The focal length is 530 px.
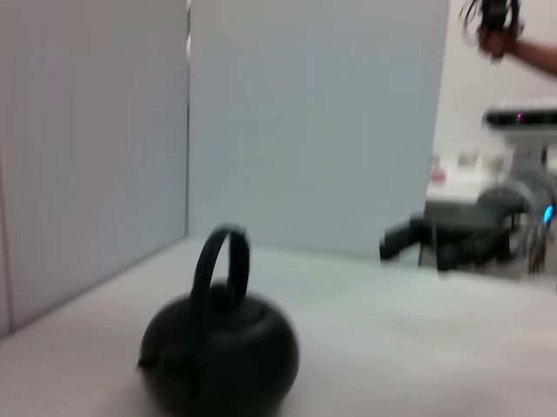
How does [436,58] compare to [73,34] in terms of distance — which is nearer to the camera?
[73,34]

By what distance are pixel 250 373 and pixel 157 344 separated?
0.08 meters

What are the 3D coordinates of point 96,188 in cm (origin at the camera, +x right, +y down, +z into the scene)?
(-22.2, -2.8, 66.9)

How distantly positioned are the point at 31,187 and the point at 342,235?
0.48 m

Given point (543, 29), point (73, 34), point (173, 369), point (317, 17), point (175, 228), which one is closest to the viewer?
point (173, 369)

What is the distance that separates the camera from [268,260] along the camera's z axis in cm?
84.3

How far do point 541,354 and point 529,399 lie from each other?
0.10 metres

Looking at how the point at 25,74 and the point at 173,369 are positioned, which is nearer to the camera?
the point at 173,369

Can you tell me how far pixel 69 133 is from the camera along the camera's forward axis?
1.990 ft

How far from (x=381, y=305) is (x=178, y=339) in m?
0.35

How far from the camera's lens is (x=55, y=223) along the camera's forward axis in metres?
0.61

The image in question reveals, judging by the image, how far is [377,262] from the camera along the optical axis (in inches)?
33.38

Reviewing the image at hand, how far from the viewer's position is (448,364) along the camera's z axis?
54.3 cm

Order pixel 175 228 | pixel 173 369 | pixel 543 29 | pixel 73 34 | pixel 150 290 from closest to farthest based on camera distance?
pixel 173 369
pixel 73 34
pixel 150 290
pixel 175 228
pixel 543 29

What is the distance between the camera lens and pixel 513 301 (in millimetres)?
718

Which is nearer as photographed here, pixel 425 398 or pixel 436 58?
pixel 425 398

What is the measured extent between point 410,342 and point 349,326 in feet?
0.23

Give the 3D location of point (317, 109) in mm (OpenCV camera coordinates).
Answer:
(70, -160, 829)

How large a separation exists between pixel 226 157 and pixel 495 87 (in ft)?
5.43

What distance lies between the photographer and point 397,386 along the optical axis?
49.8cm

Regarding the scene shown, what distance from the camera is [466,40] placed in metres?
2.15

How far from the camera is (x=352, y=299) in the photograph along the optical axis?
2.293ft

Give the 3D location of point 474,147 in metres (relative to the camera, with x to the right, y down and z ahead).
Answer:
(0.841, -0.265, 2.223)
